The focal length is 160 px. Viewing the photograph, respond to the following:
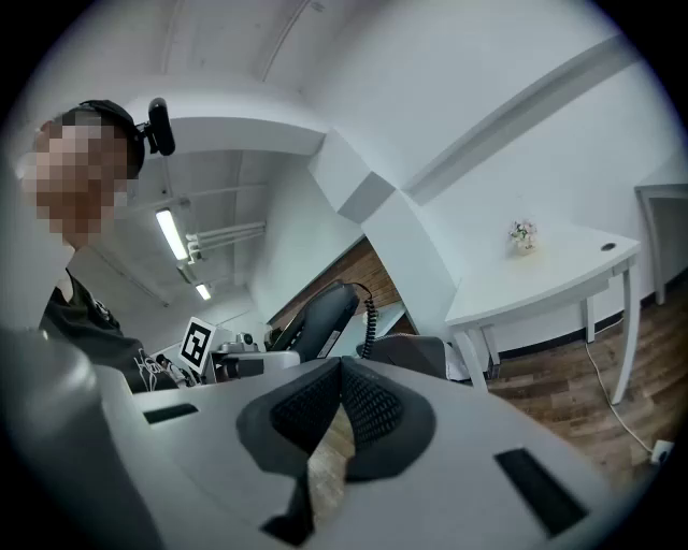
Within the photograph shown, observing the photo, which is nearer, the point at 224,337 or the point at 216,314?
the point at 224,337

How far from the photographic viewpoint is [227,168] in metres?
1.489

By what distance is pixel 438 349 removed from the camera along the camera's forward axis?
626 millimetres

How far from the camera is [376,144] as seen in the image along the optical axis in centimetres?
89.9

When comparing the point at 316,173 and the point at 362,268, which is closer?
the point at 316,173

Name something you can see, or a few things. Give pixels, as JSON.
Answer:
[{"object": "coiled cord", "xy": [370, 313]}]

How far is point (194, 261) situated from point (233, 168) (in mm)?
1605

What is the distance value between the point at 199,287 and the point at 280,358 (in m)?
4.137

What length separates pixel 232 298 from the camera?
3957 millimetres

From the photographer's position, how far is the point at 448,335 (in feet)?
3.128

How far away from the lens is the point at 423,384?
0.230ft

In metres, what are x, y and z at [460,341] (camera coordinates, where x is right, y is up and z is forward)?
(0.506, -0.295, 0.587)

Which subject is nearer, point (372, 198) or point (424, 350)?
point (424, 350)

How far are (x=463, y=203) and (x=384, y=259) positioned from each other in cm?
64.1

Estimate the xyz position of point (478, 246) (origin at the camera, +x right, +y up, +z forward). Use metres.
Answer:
(0.838, 0.167, 0.834)

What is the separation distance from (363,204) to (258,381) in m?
1.109

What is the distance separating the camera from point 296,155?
5.006 ft

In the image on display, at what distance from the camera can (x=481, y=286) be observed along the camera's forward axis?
0.661 meters
